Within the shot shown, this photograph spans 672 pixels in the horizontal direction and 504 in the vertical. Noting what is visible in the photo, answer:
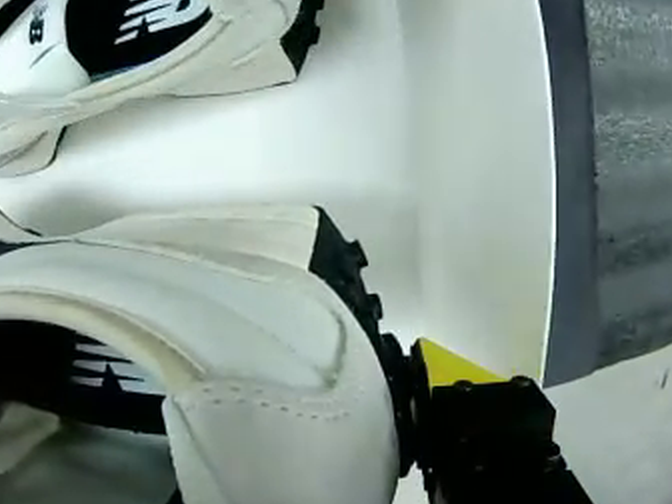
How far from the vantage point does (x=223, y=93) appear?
0.208 m

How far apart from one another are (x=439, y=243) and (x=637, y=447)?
1.991m

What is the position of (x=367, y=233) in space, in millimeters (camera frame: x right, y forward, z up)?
(17, 232, 10)

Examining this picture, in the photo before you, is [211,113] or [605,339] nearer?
[211,113]

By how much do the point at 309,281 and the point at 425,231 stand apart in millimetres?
140

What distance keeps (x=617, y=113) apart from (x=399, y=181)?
5.92 inches

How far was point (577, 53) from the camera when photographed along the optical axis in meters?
0.201

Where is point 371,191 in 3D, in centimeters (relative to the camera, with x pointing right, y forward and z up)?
(1.9, 22.5, 3.3)

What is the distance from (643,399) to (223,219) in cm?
183.4

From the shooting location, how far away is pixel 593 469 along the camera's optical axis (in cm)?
142.9

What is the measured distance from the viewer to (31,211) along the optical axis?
0.233 metres

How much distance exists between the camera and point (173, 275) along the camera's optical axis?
0.085 m

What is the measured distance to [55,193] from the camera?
0.751 feet

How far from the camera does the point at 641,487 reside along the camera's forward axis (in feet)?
5.006

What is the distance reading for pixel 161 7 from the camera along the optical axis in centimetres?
15.8

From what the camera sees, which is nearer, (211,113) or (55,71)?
(55,71)

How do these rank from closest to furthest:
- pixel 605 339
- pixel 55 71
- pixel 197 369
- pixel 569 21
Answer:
1. pixel 197 369
2. pixel 55 71
3. pixel 569 21
4. pixel 605 339
